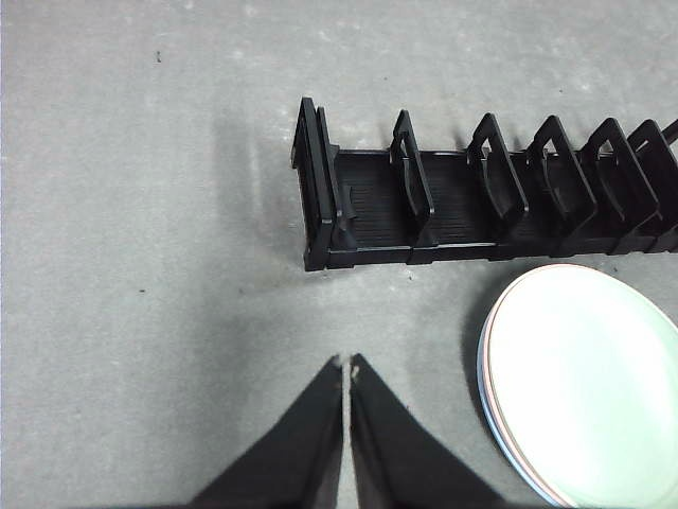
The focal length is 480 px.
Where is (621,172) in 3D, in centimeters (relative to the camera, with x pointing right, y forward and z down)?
(27.2, 48.1, -8.2)

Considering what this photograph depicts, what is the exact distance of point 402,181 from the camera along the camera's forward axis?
444 mm

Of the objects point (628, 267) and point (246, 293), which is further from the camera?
point (628, 267)

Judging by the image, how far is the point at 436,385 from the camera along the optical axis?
0.381 meters

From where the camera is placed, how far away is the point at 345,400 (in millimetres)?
358

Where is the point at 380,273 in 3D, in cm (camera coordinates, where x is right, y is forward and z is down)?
(2.9, 41.7, 1.6)

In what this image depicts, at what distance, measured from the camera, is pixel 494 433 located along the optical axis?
35.3 centimetres

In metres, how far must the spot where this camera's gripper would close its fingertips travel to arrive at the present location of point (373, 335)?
0.269

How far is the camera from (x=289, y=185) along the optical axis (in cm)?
43.8

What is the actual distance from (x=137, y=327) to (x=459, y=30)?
50.4 cm

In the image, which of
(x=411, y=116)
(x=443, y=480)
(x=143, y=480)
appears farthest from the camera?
(x=411, y=116)

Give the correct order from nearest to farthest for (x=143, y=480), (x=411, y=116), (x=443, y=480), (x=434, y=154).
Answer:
(x=443, y=480)
(x=143, y=480)
(x=434, y=154)
(x=411, y=116)

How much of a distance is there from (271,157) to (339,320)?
169 mm

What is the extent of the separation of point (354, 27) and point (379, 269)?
311 millimetres

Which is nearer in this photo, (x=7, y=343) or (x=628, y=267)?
(x=7, y=343)

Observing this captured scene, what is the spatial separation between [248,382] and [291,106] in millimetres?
276

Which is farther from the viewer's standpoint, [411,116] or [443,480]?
[411,116]

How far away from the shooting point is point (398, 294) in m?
0.411

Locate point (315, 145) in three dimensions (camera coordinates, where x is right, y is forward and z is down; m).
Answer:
(-0.024, 0.365, -0.083)

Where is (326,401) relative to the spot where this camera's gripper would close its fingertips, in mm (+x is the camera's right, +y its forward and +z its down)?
(-5, -27, 0)

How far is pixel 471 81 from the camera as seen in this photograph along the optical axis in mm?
559

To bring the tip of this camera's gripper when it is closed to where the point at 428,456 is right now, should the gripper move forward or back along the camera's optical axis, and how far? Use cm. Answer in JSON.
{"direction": "back", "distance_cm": 4.6}

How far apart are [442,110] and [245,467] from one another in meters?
0.503

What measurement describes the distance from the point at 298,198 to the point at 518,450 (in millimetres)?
266

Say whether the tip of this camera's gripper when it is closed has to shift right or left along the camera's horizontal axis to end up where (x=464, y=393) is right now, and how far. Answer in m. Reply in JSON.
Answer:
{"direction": "right", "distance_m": 0.092}

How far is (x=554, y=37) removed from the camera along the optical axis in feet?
2.075

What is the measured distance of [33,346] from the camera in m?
0.331
